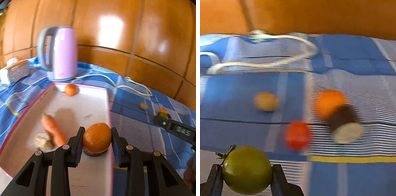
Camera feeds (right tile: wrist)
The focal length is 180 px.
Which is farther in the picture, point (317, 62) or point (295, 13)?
point (295, 13)

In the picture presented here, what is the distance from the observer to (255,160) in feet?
0.345

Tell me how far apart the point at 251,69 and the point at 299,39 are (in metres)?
0.130

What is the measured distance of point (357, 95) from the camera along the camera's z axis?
0.250m

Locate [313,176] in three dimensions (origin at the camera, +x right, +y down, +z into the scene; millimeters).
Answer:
(17, 73, 163)

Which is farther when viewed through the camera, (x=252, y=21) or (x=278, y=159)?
(x=252, y=21)

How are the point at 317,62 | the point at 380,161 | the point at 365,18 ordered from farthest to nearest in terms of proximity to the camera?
the point at 365,18, the point at 317,62, the point at 380,161

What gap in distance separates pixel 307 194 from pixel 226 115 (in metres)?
0.150

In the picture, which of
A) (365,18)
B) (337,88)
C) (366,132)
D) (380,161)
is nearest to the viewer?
(380,161)

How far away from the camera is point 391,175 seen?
0.514 ft

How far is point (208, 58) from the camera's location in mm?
377

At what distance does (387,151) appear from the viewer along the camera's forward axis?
7.07 inches

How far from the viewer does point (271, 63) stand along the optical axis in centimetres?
31.4

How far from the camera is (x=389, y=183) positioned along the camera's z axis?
5.88 inches

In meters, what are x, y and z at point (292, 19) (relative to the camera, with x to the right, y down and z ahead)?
(-0.003, -0.187, 0.411)

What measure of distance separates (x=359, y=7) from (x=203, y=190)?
45.4 cm

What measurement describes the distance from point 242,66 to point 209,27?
21.4cm

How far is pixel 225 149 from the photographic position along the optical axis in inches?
7.34

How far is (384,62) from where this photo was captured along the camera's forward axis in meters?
0.318

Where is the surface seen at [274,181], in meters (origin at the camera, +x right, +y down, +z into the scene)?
(-0.012, 0.048, 0.097)

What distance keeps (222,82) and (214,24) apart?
0.762 feet

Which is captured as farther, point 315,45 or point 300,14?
point 300,14

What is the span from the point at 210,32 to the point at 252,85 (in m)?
0.267
